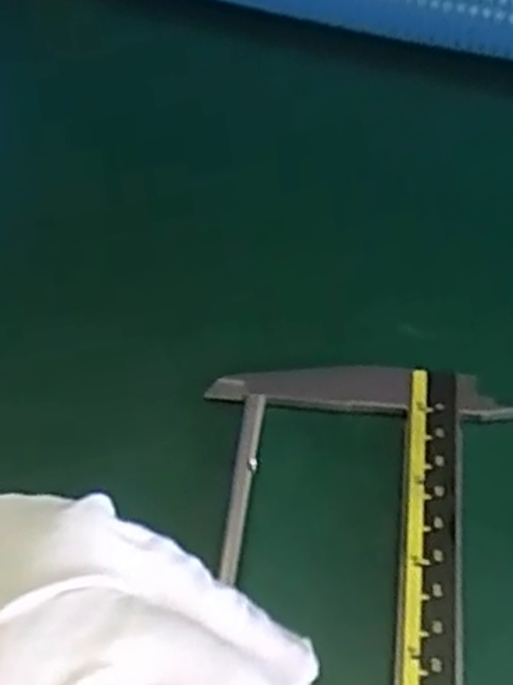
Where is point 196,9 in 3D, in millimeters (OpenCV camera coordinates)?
(-23, -131, 397)

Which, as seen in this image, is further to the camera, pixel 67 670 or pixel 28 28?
pixel 28 28

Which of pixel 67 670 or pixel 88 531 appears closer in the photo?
pixel 67 670

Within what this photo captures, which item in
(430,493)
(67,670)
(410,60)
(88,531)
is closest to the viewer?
(67,670)

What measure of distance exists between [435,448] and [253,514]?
2.15 inches

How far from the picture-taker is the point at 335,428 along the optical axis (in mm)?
282

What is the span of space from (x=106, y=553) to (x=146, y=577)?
0.010 meters

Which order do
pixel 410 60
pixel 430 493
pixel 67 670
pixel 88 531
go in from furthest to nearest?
pixel 410 60, pixel 430 493, pixel 88 531, pixel 67 670

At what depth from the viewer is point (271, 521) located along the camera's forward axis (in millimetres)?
264

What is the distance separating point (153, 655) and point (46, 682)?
0.071 ft

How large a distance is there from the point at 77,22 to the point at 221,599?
268mm

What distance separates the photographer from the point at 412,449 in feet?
0.895

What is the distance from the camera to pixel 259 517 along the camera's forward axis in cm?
26.5

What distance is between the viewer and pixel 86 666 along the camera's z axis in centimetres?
18.3

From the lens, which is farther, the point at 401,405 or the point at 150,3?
the point at 150,3

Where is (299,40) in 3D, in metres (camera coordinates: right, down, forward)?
(0.017, -0.117, 0.392)

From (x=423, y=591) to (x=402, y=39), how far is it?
230mm

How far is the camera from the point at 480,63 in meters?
0.377

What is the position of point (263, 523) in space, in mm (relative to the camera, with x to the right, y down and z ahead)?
(2, 50, 264)

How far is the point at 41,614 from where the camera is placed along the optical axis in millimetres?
188

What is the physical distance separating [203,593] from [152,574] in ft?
0.045

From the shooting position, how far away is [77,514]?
0.211 meters

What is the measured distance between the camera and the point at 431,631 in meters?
0.235
